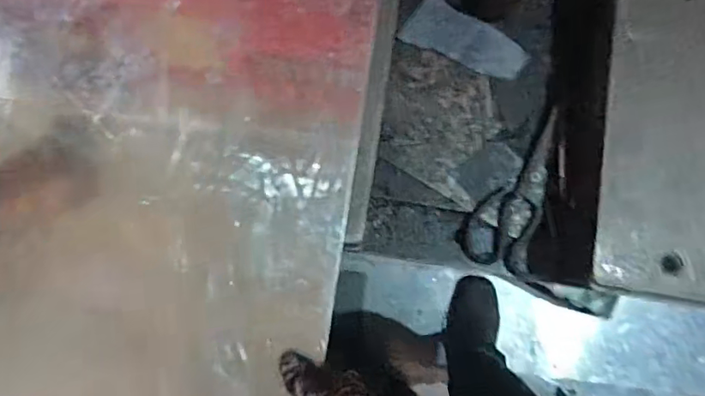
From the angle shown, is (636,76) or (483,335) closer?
(636,76)

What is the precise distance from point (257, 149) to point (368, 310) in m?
0.85

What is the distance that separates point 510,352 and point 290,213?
935mm

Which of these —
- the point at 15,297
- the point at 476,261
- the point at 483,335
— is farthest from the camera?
the point at 483,335

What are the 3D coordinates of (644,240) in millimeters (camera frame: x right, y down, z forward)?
(301, 43, 574)

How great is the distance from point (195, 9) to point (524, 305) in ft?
3.67

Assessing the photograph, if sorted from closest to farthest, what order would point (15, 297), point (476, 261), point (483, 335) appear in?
point (15, 297) < point (476, 261) < point (483, 335)

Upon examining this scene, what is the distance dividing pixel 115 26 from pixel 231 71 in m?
0.14

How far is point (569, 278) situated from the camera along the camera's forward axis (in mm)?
602

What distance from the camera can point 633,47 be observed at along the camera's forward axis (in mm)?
587

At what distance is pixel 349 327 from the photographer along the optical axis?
1.39 m

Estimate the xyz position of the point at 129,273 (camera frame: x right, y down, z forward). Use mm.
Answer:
(-239, 80, 557)

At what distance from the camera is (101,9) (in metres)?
0.56

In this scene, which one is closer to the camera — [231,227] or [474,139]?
[231,227]

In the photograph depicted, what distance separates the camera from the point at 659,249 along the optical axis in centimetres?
57.3

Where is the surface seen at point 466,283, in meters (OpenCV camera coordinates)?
(0.276, 0.206, 1.324)

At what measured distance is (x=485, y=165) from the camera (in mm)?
652

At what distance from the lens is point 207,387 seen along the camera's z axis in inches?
21.83

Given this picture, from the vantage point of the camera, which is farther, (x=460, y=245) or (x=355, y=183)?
(x=460, y=245)

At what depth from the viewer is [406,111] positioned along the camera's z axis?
0.66 meters

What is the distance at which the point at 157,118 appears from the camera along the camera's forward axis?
565mm

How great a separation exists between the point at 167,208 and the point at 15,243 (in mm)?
170

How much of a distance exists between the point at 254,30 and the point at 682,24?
467 millimetres
